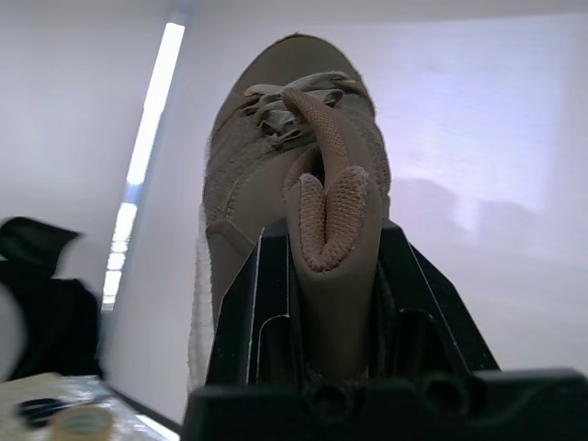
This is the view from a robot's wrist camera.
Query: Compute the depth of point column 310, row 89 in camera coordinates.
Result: approx. 132 mm
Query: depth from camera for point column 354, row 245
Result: approx. 65 mm
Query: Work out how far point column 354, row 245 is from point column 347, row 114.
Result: approx. 63 mm
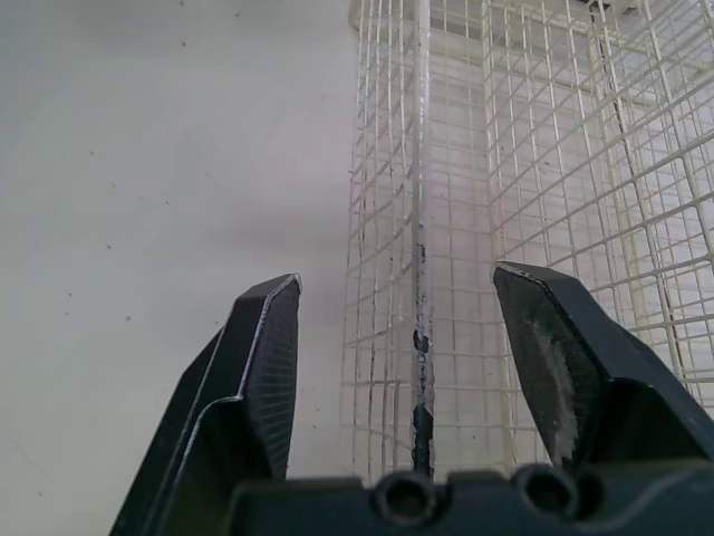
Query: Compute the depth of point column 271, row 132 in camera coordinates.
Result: approx. 205 mm
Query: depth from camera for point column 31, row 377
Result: approx. 152 mm
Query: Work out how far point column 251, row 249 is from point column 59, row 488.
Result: approx. 108 mm
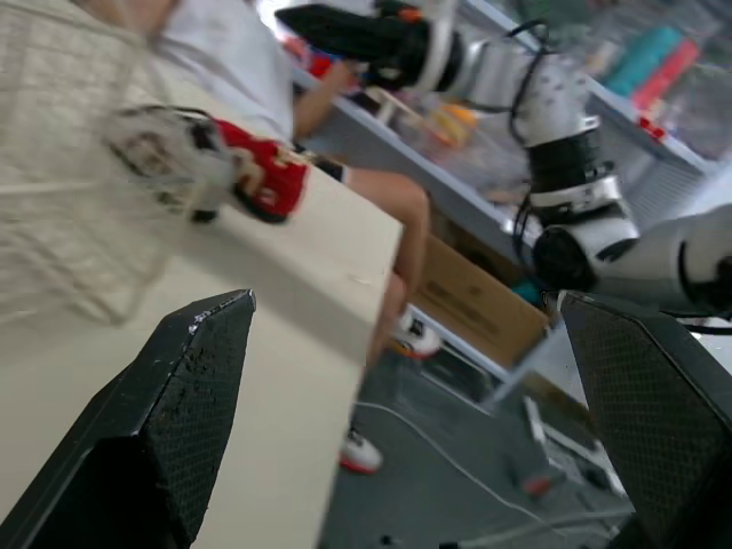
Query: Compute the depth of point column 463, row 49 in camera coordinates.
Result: approx. 384 mm
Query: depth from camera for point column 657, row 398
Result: approx. 69 mm
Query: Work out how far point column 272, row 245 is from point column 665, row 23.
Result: approx. 1429 mm
